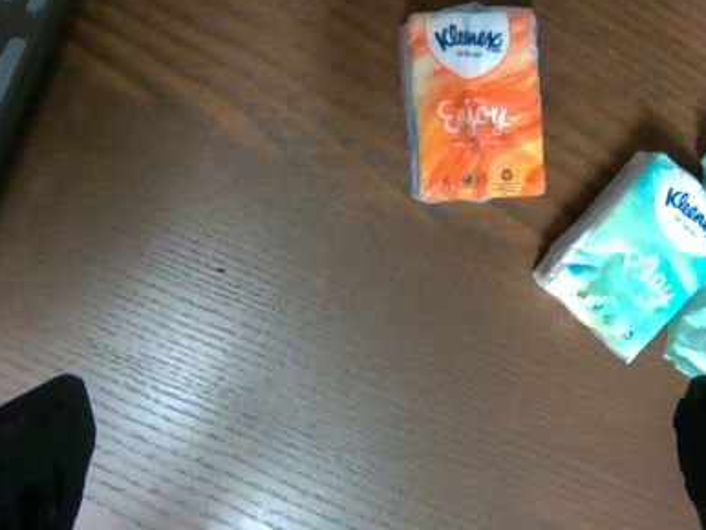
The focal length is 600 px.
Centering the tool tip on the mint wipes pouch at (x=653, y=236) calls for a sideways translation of 4.4 inches right.
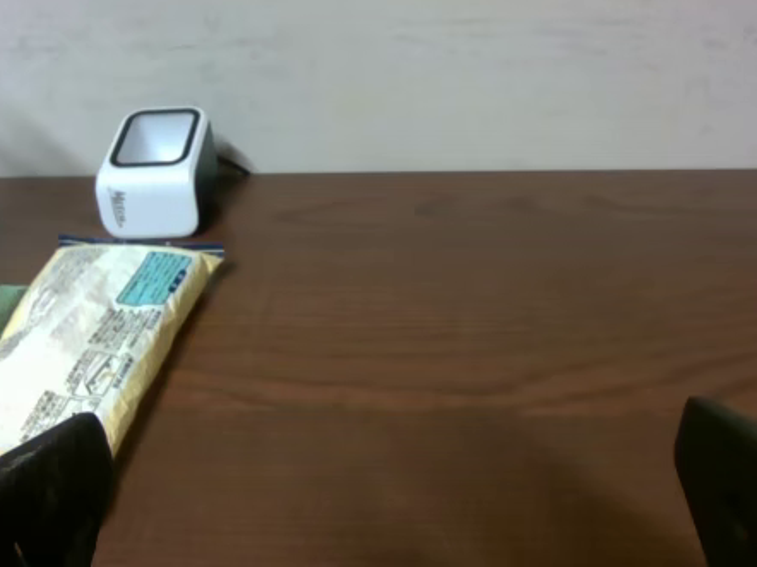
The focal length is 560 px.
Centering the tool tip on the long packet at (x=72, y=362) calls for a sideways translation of 7.1 inches left.
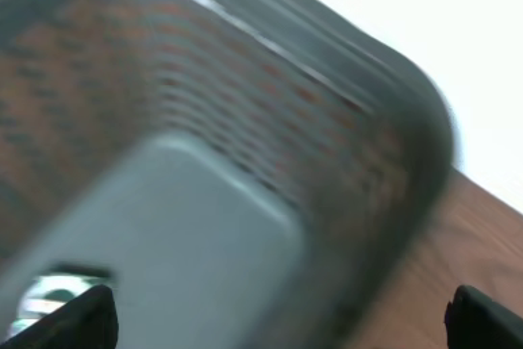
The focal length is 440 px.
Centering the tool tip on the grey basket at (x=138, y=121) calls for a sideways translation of 5.9 inches left.
